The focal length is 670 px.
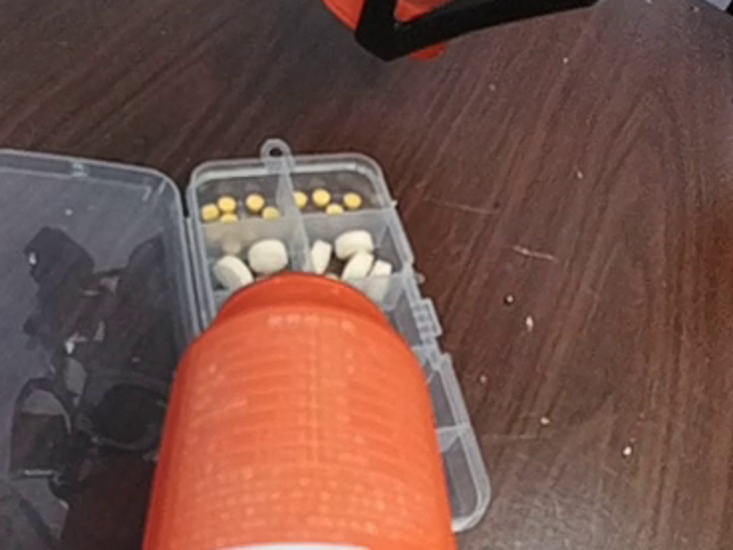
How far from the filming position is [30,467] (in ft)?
0.454

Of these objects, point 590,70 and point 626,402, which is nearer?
point 626,402

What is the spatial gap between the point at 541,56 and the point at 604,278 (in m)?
0.141

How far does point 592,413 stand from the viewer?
21.1 cm

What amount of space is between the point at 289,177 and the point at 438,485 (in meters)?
0.139

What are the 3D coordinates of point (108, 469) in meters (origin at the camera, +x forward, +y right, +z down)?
(0.155, -0.065, 0.049)

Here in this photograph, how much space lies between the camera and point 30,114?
9.26 inches

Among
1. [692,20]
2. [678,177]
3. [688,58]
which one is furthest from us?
[692,20]

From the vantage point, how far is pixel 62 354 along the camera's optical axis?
16.2 cm

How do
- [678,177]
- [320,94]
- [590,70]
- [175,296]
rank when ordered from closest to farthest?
[175,296] → [320,94] → [678,177] → [590,70]

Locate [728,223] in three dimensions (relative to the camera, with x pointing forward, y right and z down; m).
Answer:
(0.291, 0.173, -0.028)

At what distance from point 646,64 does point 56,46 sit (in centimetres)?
31.3

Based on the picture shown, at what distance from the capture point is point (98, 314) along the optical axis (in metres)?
0.175

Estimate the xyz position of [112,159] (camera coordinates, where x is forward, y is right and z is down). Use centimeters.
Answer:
(22.9, -9.1, -4.4)

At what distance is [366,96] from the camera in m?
0.278

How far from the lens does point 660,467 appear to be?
0.205m

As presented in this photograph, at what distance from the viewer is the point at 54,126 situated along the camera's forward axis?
0.766 feet

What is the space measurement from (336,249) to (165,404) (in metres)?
0.073

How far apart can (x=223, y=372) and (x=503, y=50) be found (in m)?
0.271

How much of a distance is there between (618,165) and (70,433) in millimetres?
252

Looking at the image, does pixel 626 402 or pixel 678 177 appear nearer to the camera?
pixel 626 402

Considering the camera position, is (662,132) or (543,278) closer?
(543,278)

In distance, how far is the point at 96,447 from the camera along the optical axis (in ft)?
0.511
